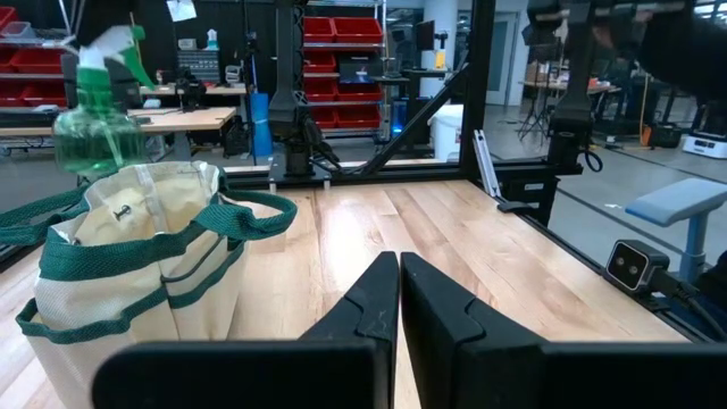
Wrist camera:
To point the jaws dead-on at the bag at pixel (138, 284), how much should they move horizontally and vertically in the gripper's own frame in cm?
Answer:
left: 13.8 cm and down: 5.5 cm
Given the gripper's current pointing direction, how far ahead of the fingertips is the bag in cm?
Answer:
8.0 cm
